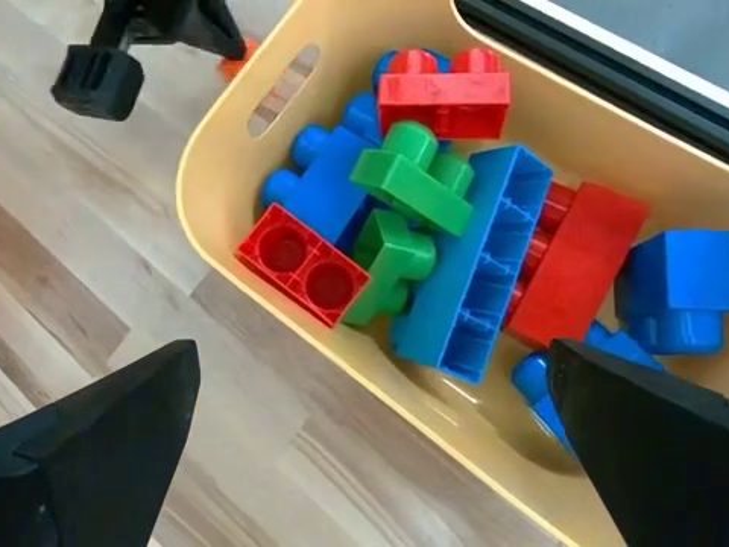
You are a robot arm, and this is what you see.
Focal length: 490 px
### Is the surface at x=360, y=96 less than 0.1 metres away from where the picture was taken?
No

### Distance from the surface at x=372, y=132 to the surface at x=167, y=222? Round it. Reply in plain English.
It's about 0.17 metres.

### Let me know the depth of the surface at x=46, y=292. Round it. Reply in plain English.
It's about 0.35 metres away.

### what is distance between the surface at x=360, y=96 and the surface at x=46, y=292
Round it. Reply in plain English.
0.27 metres

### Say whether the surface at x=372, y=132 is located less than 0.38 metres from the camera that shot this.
Yes

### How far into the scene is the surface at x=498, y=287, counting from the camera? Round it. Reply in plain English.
I'd estimate 0.27 metres.

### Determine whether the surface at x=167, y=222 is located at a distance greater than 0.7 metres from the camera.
No

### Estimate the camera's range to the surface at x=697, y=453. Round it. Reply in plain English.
0.07 metres from the camera.

